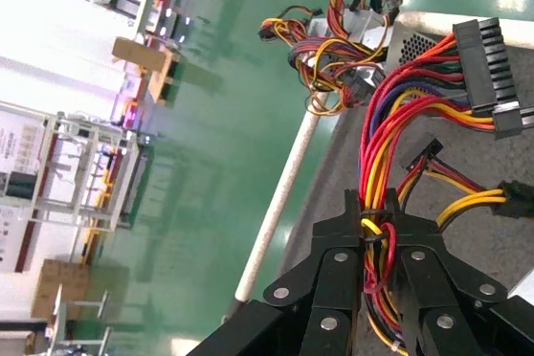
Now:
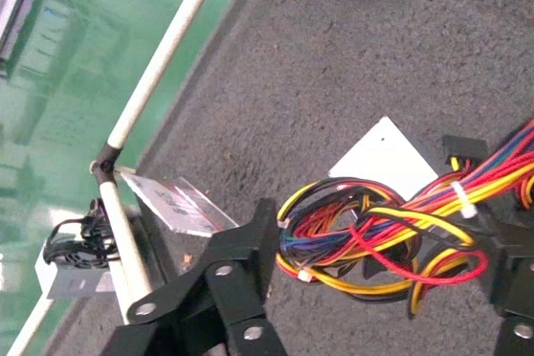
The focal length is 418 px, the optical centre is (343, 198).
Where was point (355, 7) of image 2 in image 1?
[448, 142]
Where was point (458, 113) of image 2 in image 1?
out of view
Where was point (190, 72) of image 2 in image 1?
[298, 219]
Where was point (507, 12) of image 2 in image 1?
out of view
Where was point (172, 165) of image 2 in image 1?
hidden
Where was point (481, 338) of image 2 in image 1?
out of view
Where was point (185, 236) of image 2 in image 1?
out of view
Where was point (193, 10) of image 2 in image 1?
[295, 167]
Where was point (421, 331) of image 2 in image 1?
out of view
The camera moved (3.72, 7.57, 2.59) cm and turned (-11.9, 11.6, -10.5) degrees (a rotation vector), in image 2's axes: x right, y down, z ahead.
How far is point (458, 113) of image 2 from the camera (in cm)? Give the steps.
In image 1: out of view, so can't triangulate
Estimated depth ≈ 44.4 cm
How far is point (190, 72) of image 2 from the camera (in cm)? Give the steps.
In image 1: (298, 219)
Lens distortion: small
Without the rotation = (298, 219) rotated by (11.9, -11.6, 10.5) degrees = (213, 114)
Shift in y = 114 − 72 = 42 px
Pixels from centre = 114 − 198 = -84 px
Depth = (focal length × move down − pixels from centre × move ahead) ÷ shift = (418 × 7.57 − (-84) × 2.59) ÷ 42 = (3164.26 − (-217.56)) ÷ 42 = 3381.82 ÷ 42 = 80.5 cm
